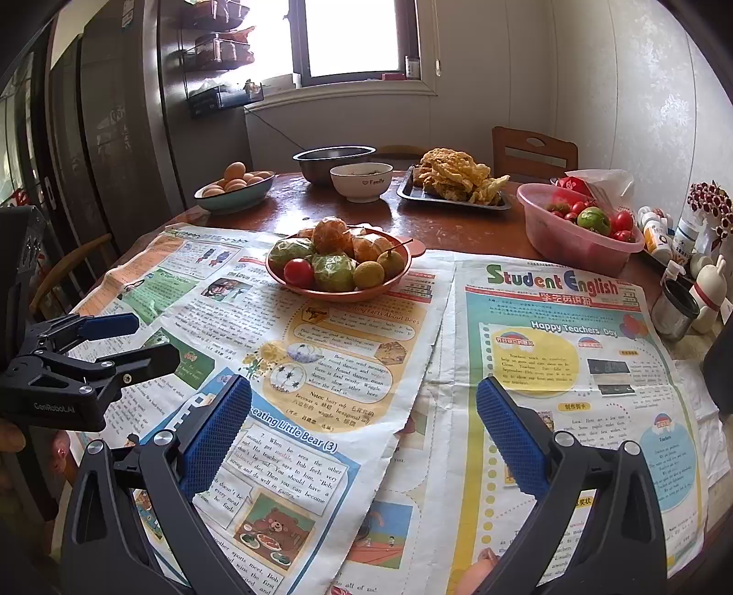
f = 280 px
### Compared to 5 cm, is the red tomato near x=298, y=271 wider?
no

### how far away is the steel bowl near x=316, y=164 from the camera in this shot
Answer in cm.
Close to 52.8 cm.

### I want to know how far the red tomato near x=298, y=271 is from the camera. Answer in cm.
I'd estimate 24.8 cm.

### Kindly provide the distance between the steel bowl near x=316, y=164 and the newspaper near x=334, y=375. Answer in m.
Close to 0.478 m.

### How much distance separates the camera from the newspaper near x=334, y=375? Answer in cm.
Depth: 20.1 cm.

